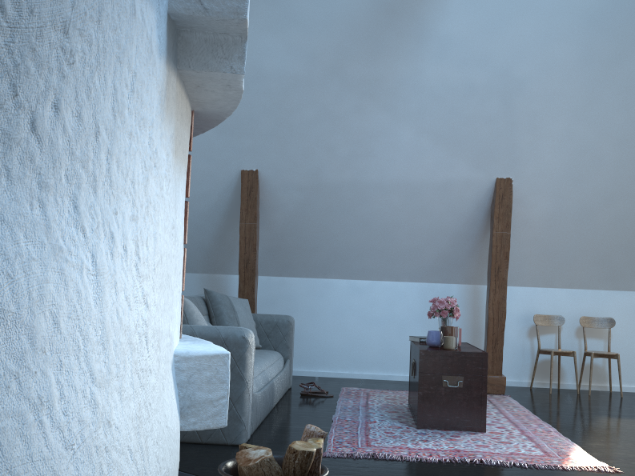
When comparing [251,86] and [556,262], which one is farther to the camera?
[556,262]

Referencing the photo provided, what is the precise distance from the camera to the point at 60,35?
1252 mm

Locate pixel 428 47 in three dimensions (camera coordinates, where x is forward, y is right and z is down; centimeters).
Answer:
(548, 86, -147)

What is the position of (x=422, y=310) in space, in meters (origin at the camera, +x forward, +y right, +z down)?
(6.85, 1.01, 0.70)

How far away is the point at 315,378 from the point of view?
21.9 ft

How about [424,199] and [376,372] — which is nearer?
[424,199]

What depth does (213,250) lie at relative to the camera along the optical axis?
684 cm

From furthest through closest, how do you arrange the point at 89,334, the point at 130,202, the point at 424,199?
the point at 424,199 > the point at 130,202 > the point at 89,334

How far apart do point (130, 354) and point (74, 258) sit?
24cm

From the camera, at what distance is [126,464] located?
4.03 ft

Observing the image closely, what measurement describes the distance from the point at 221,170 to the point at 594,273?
11.8 ft

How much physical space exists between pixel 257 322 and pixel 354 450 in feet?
7.78

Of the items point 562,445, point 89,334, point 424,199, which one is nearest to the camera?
point 89,334

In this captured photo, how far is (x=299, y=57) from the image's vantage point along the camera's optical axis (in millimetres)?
5613

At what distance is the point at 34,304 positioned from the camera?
110 centimetres

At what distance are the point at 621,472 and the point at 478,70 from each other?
128 inches

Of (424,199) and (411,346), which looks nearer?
(411,346)

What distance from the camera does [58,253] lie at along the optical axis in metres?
1.18

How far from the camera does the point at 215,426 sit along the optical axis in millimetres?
1890

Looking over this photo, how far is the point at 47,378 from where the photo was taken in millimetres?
1071

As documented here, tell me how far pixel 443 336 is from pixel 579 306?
258 cm

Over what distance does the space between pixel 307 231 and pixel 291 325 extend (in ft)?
3.47

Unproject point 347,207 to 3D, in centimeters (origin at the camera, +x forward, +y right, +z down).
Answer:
(642, 28, -27)
